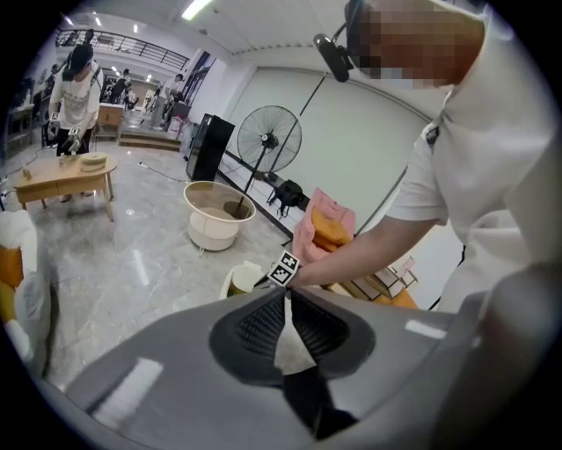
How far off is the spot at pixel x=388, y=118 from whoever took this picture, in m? approx. 1.21 m
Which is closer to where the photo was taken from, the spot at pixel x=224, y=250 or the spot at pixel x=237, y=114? the spot at pixel x=224, y=250
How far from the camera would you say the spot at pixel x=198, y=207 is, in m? approx. 1.15 m
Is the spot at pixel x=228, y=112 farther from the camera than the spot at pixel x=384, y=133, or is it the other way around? the spot at pixel x=228, y=112
